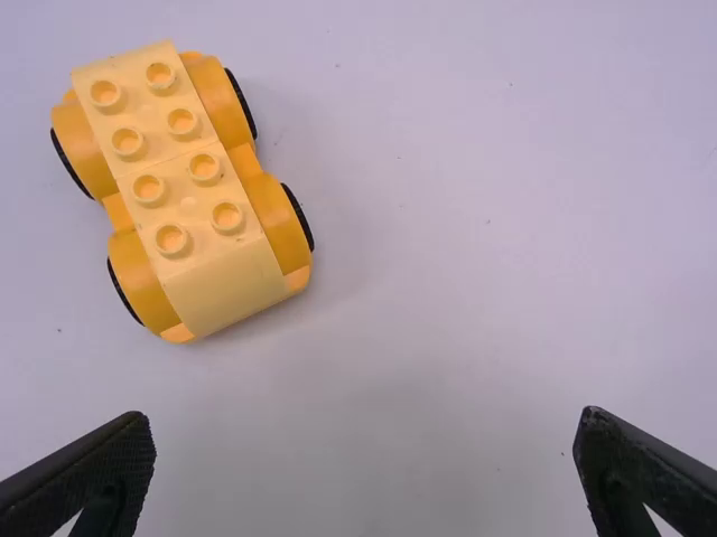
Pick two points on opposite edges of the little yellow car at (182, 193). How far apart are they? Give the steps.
True size ≈ 8.8 cm
Edges: (120, 54), (240, 319)
Apparent size = sqrt((240 - 120)^2 + (319 - 54)^2) = 291 px
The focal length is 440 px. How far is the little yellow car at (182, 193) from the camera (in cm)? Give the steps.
Depth = focal length * true size / apparent size = 440 * 8.8 / 291 = 13.3 cm
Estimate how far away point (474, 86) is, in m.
0.19
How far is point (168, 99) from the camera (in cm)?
13.0
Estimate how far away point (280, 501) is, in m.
0.15
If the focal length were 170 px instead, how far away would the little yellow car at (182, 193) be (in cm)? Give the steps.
Depth = focal length * true size / apparent size = 170 * 8.8 / 291 = 5.1 cm
